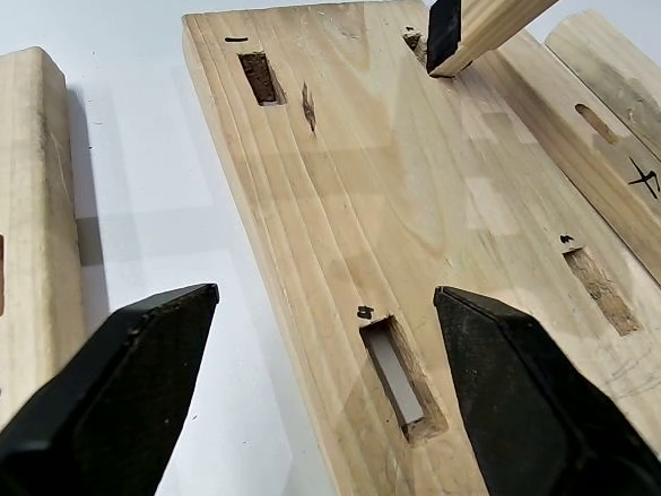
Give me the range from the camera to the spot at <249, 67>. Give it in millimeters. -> 170 millimeters
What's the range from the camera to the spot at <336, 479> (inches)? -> 3.7 inches
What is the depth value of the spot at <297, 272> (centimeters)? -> 11.8 centimeters
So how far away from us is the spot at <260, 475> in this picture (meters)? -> 0.107 meters
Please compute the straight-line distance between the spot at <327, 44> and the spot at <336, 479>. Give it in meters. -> 0.188 meters
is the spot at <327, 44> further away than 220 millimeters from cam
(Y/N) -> N
